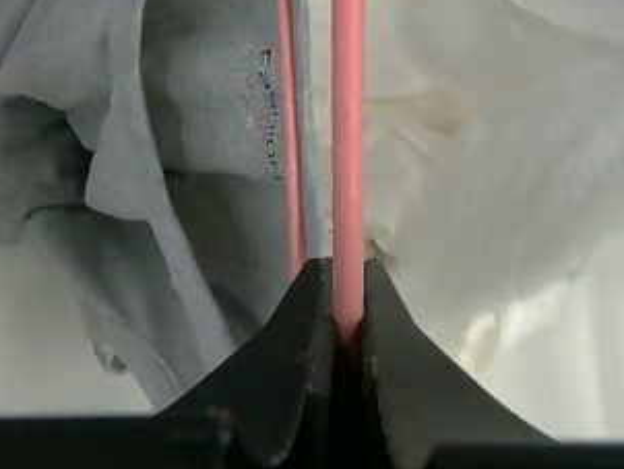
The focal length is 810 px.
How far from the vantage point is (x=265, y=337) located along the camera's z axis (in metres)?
0.105

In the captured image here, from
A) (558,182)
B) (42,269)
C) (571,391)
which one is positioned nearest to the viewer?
(558,182)

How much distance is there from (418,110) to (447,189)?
0.244 ft

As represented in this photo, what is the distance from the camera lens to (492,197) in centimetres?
40.0

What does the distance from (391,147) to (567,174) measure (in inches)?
6.70

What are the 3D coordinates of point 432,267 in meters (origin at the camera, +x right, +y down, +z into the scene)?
(0.067, 0.018, 0.445)

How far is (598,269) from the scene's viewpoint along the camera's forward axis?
58.1 centimetres

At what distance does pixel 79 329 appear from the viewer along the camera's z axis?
0.483m

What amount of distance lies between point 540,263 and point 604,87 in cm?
8.3

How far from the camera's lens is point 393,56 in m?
0.561

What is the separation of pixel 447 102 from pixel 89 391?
280 mm

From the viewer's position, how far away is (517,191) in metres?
0.379

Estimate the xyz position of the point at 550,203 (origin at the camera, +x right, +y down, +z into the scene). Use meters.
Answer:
(0.105, -0.014, 0.351)

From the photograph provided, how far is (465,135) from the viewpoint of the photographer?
1.525ft

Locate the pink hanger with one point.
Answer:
(350,91)

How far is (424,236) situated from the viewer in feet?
1.495

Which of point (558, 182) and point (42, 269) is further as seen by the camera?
point (42, 269)

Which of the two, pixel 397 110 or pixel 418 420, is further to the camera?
pixel 397 110
